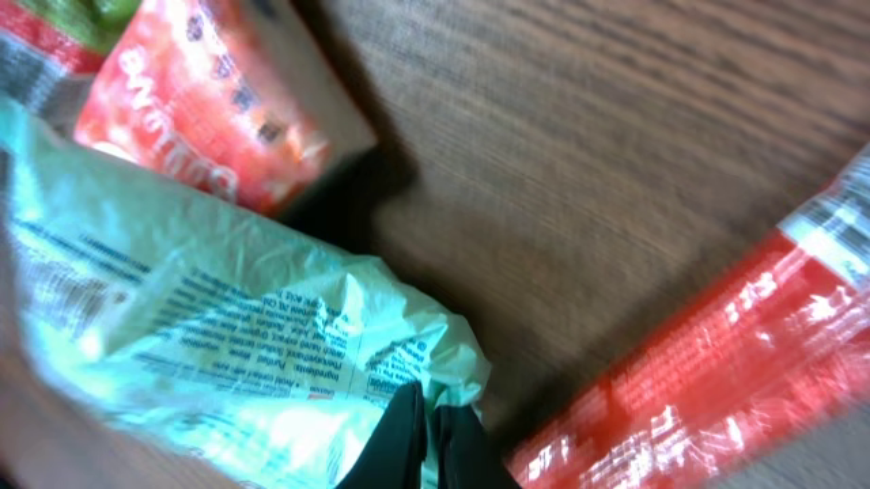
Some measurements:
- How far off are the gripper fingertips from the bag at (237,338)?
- ~1.7 inches
